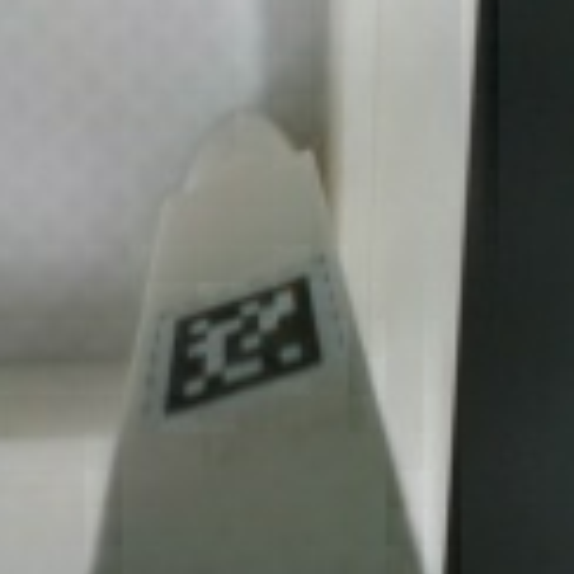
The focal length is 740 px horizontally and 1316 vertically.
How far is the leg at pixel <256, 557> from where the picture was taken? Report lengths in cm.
6.8 cm
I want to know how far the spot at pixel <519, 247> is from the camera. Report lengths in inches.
7.6 in
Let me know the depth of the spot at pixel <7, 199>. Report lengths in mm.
176 mm
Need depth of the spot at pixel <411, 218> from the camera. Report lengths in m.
0.162 m
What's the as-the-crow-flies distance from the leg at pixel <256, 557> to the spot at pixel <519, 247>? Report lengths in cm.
14.3 cm
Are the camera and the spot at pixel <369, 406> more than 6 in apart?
No
